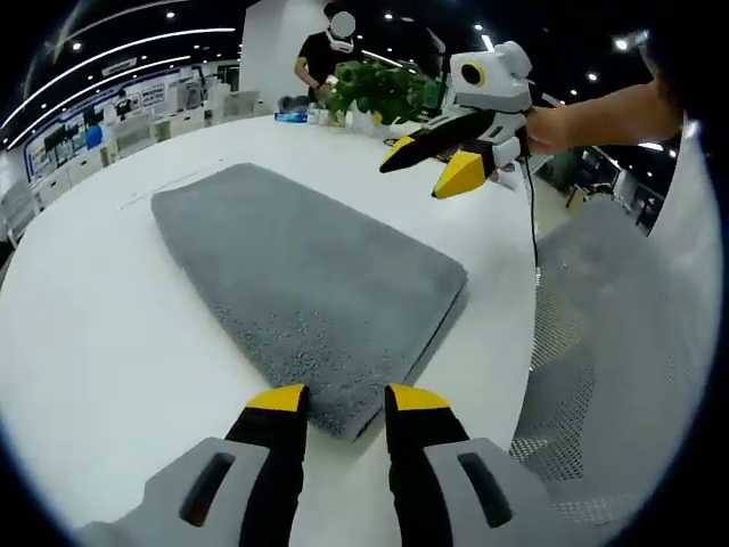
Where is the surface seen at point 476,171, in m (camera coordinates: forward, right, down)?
(0.158, 0.093, -0.083)

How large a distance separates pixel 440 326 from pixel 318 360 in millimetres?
101

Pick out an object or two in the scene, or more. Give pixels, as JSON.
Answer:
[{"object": "white table", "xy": [104, 342]}]

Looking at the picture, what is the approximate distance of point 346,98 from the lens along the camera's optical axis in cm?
60.9

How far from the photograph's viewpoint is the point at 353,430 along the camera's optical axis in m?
0.110

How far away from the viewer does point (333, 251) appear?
0.699 feet

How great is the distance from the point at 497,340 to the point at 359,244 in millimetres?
155

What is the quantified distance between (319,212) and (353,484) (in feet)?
0.815

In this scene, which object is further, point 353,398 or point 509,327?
point 509,327

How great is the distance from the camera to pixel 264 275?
18.1 centimetres

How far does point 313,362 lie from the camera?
0.135m

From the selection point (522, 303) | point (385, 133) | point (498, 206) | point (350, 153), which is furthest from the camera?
point (385, 133)

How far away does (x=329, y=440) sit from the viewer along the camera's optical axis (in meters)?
0.115

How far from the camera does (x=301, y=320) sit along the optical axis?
0.156m

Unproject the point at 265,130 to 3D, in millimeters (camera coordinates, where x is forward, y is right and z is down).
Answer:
(659, -304, -493)

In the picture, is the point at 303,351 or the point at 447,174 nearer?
the point at 303,351

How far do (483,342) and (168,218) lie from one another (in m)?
0.362

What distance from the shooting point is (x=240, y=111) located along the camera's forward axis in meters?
1.991
